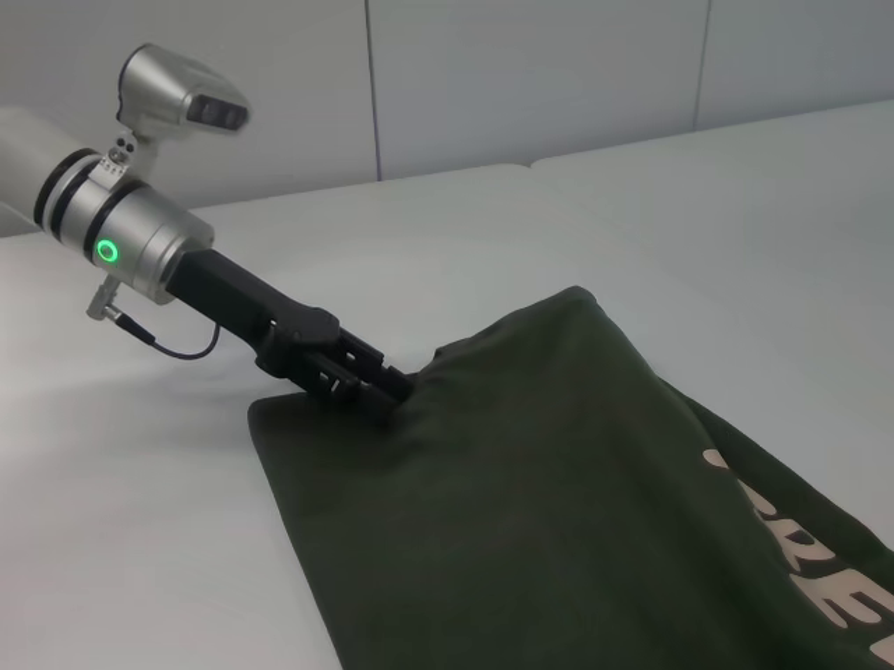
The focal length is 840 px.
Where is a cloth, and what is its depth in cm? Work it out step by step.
Pixel: (551, 512)
Opposite edges: (270, 479), (799, 479)
Apparent size = 799 - 270 = 529 px
Physical size ≈ 29.3 cm
Distance from the camera = focal length * physical size / apparent size = 840 * 29.3 / 529 = 46.5 cm
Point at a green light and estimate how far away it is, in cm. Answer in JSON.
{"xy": [106, 250], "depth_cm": 48.6}
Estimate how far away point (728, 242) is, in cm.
73.5
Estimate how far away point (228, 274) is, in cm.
49.6
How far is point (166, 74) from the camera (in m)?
0.466
